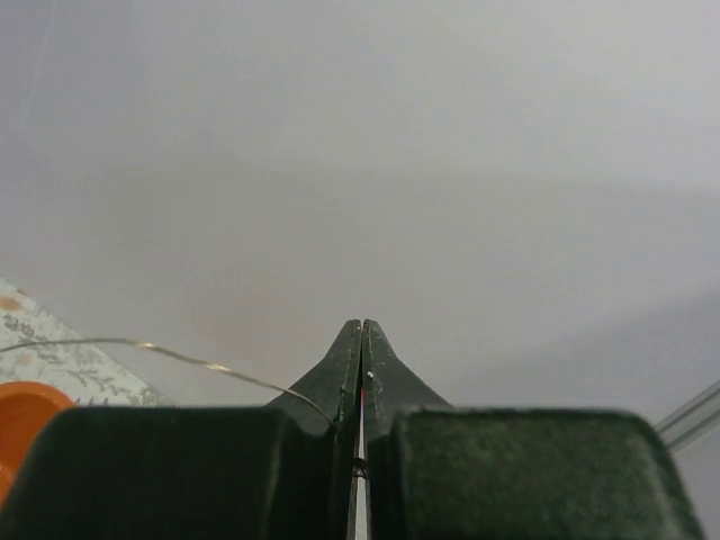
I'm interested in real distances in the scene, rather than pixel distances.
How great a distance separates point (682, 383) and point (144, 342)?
2.610 ft

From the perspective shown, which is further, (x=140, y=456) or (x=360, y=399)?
(x=360, y=399)

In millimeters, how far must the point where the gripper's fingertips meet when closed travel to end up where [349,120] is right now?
443

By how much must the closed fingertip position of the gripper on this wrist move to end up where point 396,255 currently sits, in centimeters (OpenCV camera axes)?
(4.5, -4.5, 44.7)

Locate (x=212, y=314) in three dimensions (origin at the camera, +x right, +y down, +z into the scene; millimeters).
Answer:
(-228, 59, 659)

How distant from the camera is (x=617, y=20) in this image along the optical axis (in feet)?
1.544

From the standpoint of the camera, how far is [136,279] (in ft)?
2.137

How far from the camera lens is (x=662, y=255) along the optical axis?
1.808 feet

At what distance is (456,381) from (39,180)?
0.662 m

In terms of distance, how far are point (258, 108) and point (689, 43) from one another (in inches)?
19.29

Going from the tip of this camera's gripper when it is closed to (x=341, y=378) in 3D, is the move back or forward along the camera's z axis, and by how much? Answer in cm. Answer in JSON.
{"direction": "back", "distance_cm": 5.7}

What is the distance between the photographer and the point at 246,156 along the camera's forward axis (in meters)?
0.570

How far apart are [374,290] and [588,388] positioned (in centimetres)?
34.2

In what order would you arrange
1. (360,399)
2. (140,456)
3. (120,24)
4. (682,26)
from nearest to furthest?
(140,456) < (360,399) < (682,26) < (120,24)

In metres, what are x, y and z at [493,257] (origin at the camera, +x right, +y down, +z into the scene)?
(0.170, -0.023, 0.581)

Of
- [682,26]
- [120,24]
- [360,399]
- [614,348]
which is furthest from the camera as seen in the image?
[614,348]

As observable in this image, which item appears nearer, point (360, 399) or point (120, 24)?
point (360, 399)

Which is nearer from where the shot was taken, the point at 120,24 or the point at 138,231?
the point at 120,24

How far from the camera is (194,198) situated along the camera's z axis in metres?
0.598

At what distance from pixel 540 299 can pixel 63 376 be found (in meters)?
0.679

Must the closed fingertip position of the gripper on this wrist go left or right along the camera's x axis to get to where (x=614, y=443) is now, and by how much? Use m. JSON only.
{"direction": "right", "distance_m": 0.020}

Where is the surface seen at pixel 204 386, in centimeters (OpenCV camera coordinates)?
(-25.7, 17.9, 70.5)

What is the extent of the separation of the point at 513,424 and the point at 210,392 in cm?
74.4

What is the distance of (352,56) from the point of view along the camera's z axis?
514mm

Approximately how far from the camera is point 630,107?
0.497 meters

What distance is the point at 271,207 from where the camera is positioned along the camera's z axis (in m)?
0.591

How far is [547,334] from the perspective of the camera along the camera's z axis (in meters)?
0.610
